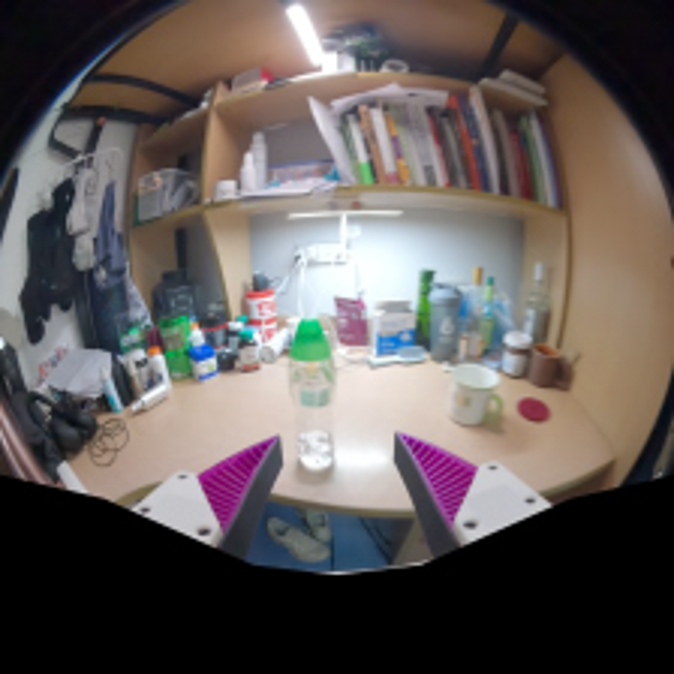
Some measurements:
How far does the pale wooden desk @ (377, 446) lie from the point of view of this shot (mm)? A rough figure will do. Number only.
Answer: 414
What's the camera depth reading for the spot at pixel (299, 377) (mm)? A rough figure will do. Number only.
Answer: 317
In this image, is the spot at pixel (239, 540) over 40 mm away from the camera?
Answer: Yes
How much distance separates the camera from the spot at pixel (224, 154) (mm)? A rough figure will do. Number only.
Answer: 603
